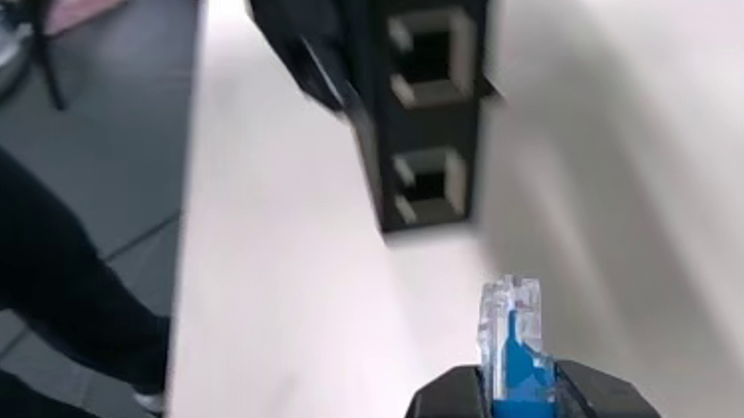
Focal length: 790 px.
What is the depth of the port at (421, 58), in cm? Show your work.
Physical size ≈ 1.3 cm
Edges: (392, 61), (474, 54)
Apparent size = √((474 - 392)² + (61 - 54)²) = 82 px
Distance = focal length × physical size / apparent size = 790 × 1.3 / 82 = 12.5 cm
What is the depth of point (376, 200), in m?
0.156
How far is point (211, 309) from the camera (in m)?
0.269
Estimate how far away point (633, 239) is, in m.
0.222
